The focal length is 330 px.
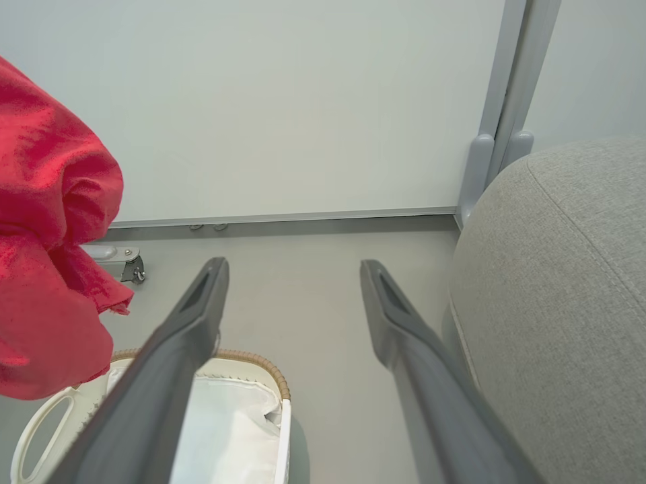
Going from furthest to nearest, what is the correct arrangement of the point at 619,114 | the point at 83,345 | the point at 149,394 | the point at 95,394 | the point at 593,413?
the point at 619,114 > the point at 95,394 > the point at 593,413 > the point at 83,345 > the point at 149,394

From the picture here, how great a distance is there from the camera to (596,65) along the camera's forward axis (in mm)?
556

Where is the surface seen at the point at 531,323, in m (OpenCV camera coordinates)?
(0.174, 0.069, 0.298)

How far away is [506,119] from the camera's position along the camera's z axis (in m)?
0.62

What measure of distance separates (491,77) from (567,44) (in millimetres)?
111

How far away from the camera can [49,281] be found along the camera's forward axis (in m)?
0.17

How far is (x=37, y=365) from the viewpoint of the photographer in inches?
6.65

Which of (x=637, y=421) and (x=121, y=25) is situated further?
(x=121, y=25)

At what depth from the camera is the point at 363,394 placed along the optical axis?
517 millimetres

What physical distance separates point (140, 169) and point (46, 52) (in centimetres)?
26.3

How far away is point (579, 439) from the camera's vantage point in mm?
235

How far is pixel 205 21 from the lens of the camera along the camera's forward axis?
50.9 centimetres

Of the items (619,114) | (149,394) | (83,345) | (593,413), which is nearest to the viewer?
(149,394)

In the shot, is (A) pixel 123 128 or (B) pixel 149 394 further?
(A) pixel 123 128

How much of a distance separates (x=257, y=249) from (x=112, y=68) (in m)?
0.47

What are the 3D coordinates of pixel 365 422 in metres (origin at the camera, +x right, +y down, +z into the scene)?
(0.061, 0.261, 0.486)

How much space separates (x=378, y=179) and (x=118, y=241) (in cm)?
70.9

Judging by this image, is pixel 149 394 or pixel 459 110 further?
pixel 459 110

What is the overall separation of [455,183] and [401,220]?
0.546 feet

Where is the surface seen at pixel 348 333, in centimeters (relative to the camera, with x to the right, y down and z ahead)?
(4.4, 16.3, 60.2)

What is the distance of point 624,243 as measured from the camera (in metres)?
0.26

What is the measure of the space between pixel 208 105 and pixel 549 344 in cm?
60.5

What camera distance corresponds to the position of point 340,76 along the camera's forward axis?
567mm
